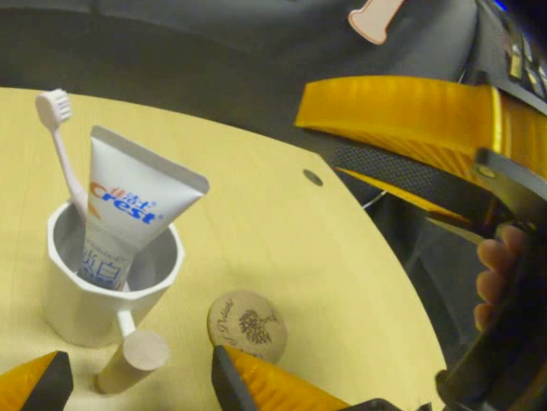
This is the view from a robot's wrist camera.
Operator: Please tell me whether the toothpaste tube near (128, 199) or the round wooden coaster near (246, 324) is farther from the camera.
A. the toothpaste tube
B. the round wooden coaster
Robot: B
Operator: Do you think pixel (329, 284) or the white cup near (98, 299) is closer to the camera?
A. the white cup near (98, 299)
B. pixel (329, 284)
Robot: A
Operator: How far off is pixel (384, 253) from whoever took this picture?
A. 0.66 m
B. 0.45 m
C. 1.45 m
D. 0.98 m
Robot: A
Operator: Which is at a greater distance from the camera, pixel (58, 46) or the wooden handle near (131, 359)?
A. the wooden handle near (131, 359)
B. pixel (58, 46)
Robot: B
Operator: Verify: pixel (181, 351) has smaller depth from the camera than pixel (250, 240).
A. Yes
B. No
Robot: A
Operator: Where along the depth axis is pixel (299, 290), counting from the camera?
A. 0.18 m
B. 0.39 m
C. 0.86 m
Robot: B
